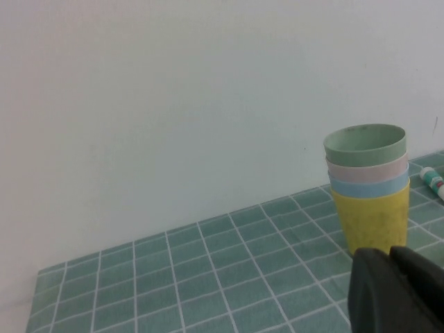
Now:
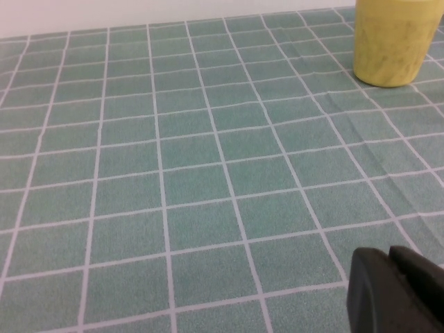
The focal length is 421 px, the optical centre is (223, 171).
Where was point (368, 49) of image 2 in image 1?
[355, 235]
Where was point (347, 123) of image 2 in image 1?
hidden
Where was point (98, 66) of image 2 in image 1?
[129, 284]
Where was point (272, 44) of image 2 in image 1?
[274, 232]
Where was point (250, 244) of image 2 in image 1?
out of view
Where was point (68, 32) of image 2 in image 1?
[99, 253]
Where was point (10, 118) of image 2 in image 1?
out of view
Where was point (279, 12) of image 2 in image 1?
[275, 199]
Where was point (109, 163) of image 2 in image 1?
out of view
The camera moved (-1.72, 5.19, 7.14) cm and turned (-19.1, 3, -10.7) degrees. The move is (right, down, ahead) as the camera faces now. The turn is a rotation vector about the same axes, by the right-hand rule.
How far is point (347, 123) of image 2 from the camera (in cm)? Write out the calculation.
Same point in image 1: hidden, so can't triangulate
Depth by eye ≈ 37.3 cm
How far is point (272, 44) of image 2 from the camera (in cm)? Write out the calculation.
Same point in image 1: (274, 232)
Lens distortion: small
Without the rotation = (274, 232) rotated by (19.1, -3, 10.7) degrees = (253, 98)
Parallax in y = 98 − 44 = 54 px
Pixels from centre = 98 − 171 = -73 px
Depth = (focal length × move down − pixels from centre × move ahead) / parallax = (421 × 5.19 − (-73) × 7.14) / 54 = (2184.99 − (-521.22)) / 54 = 2706.21 / 54 = 50.1 cm
